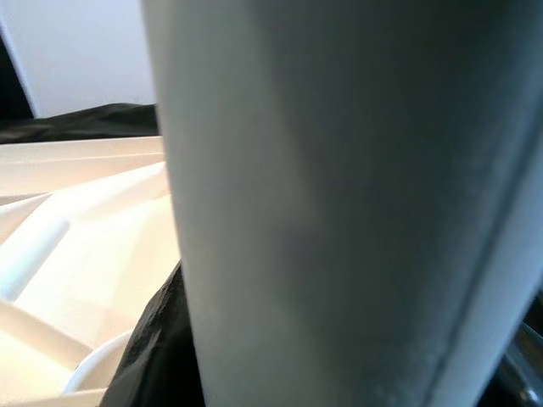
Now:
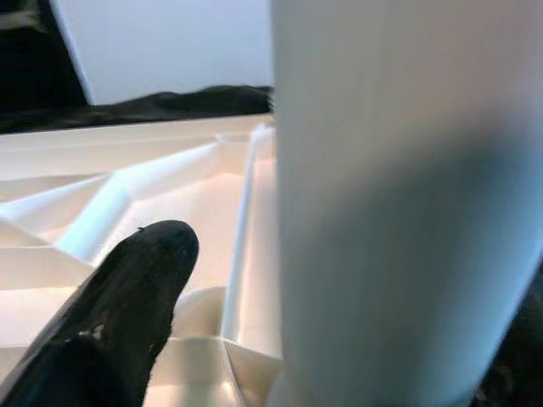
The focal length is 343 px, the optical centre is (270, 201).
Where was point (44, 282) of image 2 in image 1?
out of view
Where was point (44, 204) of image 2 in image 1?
out of view
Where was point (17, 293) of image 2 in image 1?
out of view
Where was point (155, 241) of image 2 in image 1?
on the gripper
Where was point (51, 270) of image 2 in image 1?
out of view
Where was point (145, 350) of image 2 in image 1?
on the gripper
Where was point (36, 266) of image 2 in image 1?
out of view
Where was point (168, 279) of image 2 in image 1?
on the gripper
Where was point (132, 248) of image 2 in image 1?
on the gripper
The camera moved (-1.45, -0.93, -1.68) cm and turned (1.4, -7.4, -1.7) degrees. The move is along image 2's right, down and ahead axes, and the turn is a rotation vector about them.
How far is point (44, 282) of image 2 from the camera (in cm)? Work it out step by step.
Match in image 1: out of view, so can't triangulate
Depth by eye ≈ 17.6 cm
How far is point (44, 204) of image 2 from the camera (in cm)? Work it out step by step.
Match in image 1: out of view, so can't triangulate
Depth by eye ≈ 24.5 cm
